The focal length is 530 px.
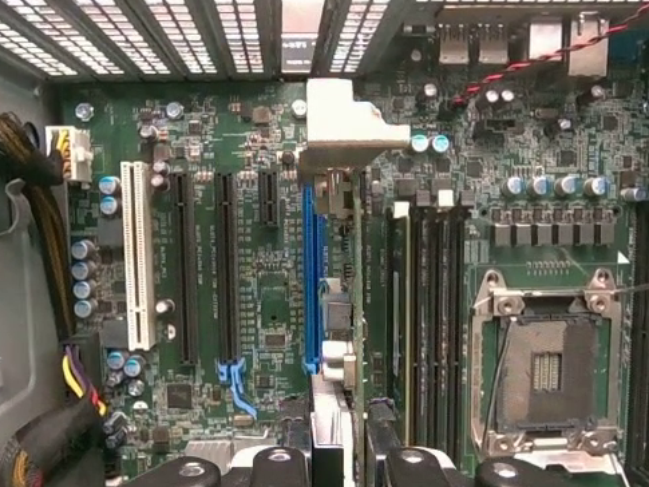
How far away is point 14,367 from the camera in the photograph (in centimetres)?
20.4

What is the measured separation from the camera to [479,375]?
10.25 inches

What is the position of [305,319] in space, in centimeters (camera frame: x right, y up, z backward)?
(-0.9, -3.6, -25.0)

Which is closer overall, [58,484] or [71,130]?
[58,484]

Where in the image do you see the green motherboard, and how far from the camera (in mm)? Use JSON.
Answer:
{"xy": [266, 311], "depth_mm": 253}

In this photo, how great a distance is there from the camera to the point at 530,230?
0.839 ft

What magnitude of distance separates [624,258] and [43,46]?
0.901 feet

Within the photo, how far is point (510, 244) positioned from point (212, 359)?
154 millimetres

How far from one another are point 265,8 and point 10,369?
0.547ft

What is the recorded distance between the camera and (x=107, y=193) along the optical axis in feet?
0.776

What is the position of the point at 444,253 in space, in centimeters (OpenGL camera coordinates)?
(5.7, -0.5, -25.4)

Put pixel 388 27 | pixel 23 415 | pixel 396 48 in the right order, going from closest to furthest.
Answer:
pixel 388 27, pixel 23 415, pixel 396 48

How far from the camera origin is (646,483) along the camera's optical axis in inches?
10.23

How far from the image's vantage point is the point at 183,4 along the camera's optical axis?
0.522 ft

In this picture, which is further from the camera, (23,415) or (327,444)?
(23,415)

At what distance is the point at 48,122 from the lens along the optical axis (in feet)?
0.785

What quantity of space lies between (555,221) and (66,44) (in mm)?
227

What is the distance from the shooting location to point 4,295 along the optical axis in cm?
19.9

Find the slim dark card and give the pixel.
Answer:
(333, 337)
